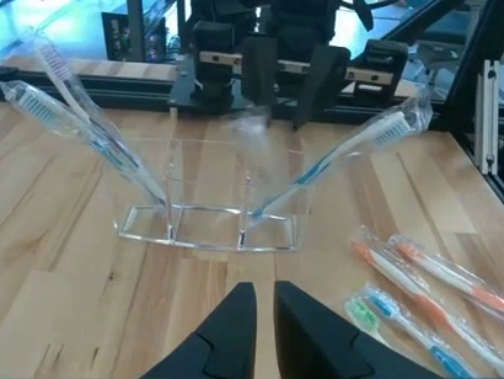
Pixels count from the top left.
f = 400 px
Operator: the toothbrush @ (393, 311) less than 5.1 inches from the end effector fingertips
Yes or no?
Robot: no
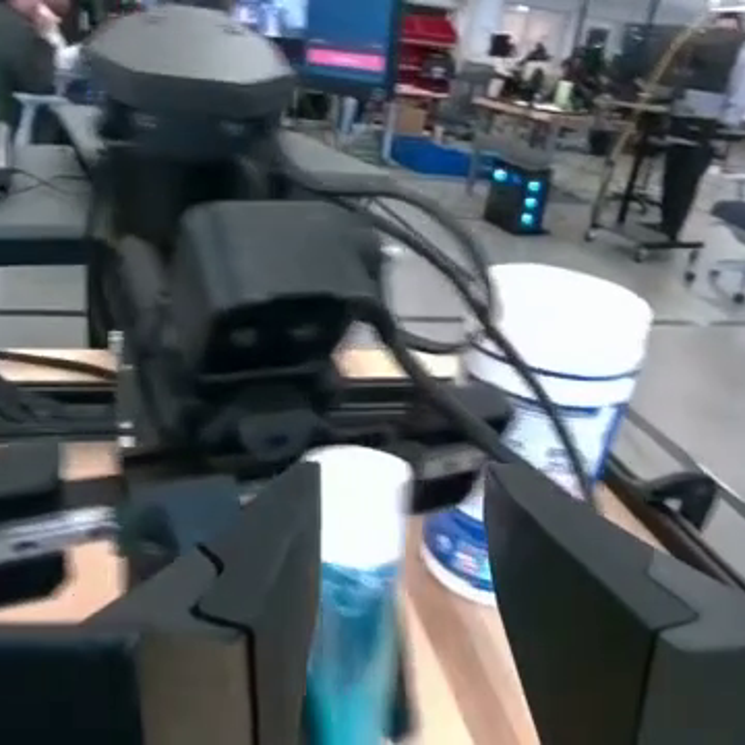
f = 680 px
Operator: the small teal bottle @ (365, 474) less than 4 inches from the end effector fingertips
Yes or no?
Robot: yes
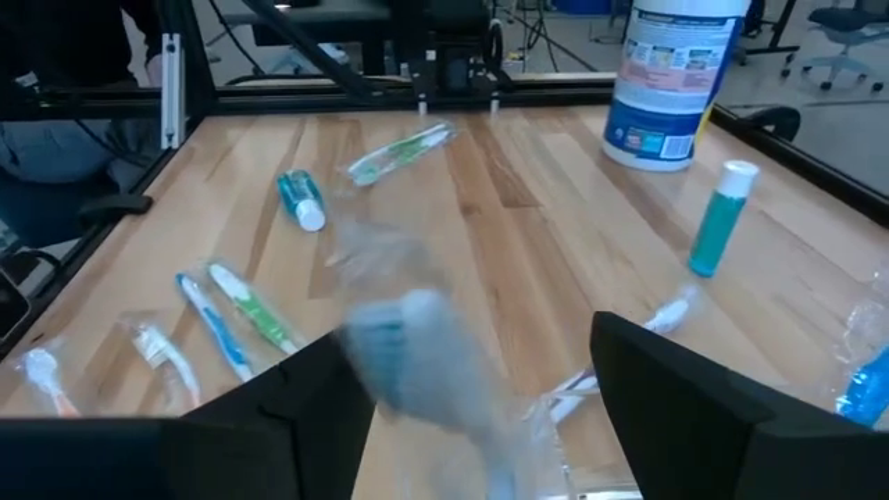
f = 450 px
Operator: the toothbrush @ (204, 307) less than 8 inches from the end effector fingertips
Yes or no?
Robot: no
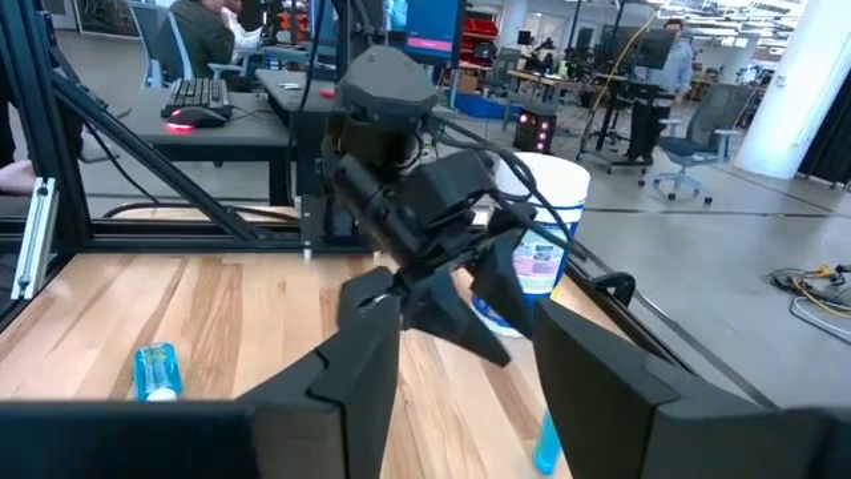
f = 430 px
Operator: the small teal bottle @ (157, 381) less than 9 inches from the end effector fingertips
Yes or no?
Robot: no
